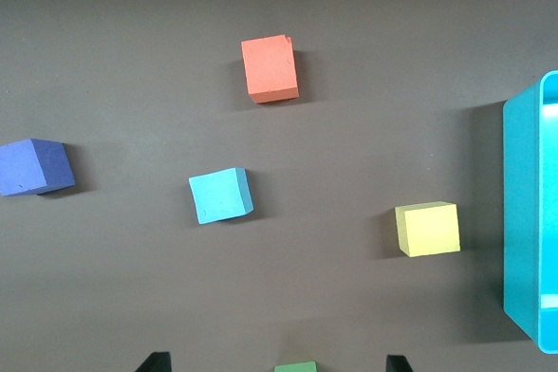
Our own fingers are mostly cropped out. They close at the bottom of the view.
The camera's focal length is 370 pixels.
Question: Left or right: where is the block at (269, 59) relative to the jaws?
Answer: left

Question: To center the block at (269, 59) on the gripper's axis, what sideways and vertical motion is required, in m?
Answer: 0.031 left and 0.230 up

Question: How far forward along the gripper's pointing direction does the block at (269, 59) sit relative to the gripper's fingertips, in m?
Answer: 0.303

